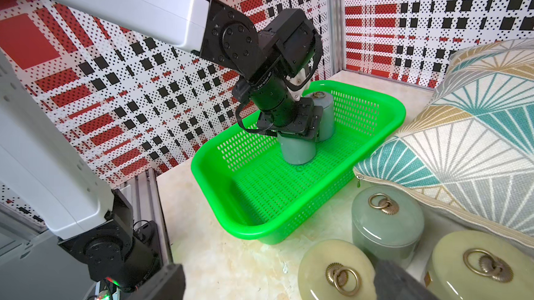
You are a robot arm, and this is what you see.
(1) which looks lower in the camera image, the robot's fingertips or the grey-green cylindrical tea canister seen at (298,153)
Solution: The robot's fingertips.
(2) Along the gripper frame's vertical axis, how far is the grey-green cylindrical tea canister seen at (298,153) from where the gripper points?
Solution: 9.5 cm down.
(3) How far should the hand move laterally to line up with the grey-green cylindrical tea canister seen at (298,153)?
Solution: 4.6 cm to the right.
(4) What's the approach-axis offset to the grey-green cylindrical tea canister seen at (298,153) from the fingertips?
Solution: 33.9 cm.
